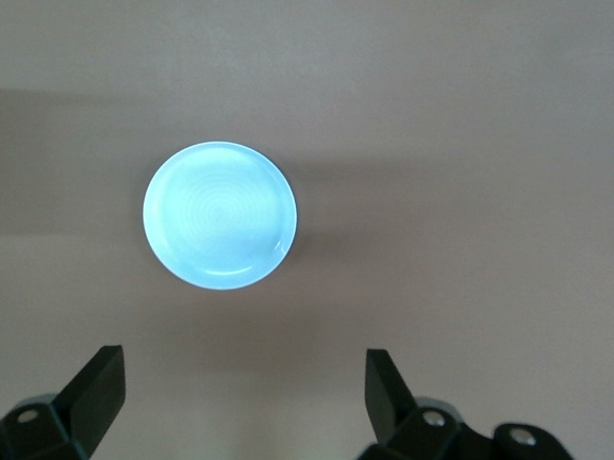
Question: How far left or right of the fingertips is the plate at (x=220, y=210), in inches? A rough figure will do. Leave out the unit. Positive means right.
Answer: -2

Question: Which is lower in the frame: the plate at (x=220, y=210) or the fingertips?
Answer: the fingertips

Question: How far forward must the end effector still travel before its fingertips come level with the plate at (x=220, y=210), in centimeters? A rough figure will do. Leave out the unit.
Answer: 35

